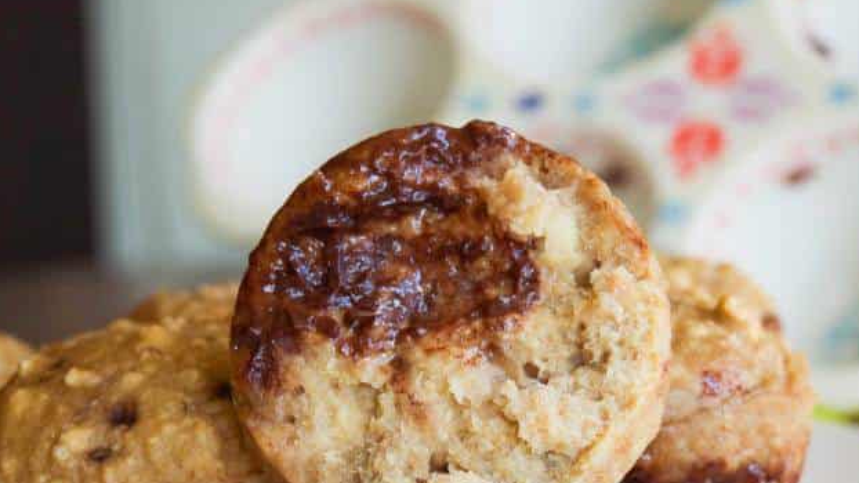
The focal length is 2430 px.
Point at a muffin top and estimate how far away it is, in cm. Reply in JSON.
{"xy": [452, 337], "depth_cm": 37.6}
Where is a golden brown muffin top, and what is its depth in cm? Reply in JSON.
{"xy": [388, 249], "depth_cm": 38.2}
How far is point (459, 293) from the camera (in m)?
0.381
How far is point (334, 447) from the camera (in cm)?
37.6
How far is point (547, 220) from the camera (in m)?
0.381
